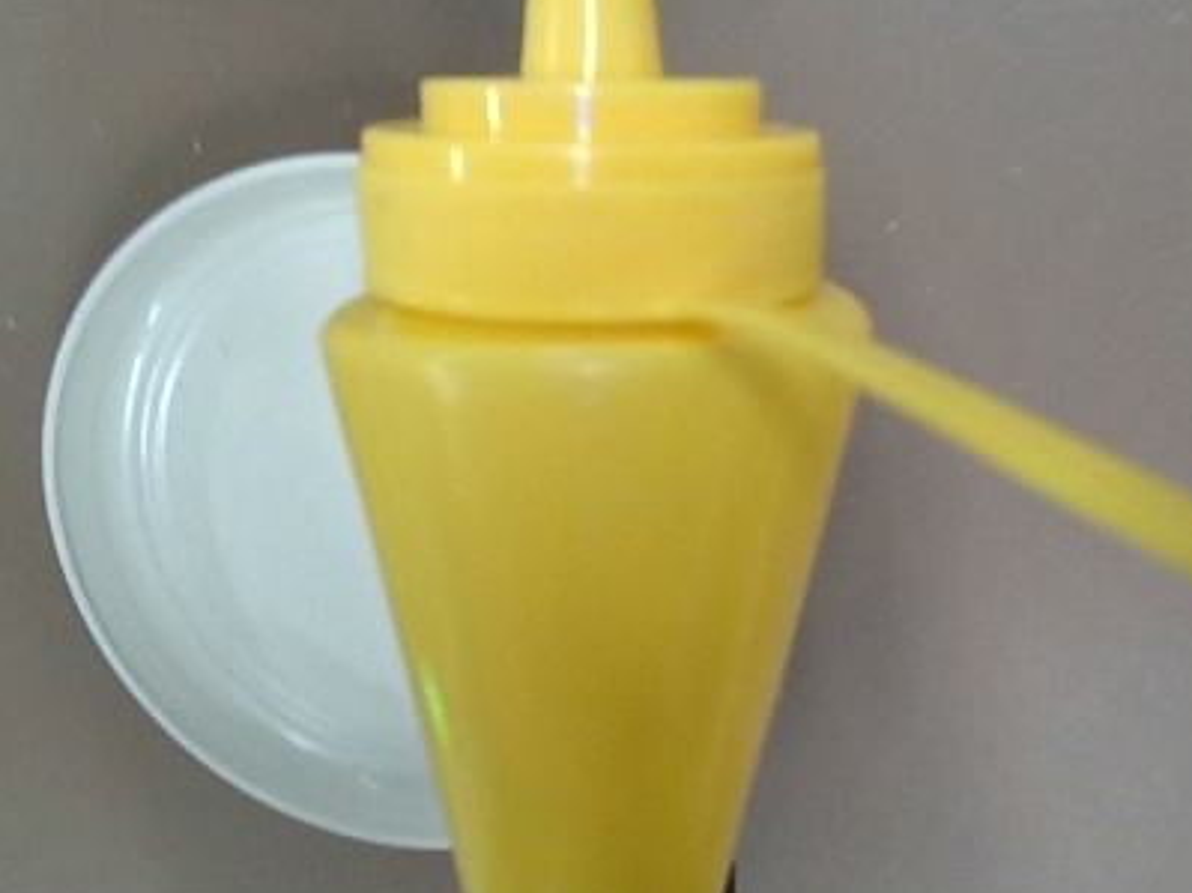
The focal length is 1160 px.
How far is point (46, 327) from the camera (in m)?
0.33
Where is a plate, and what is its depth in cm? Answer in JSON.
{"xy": [204, 503], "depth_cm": 33.2}
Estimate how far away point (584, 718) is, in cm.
8.6
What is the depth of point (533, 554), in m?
0.08
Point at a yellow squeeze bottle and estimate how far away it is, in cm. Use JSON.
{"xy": [601, 494], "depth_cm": 7.8}
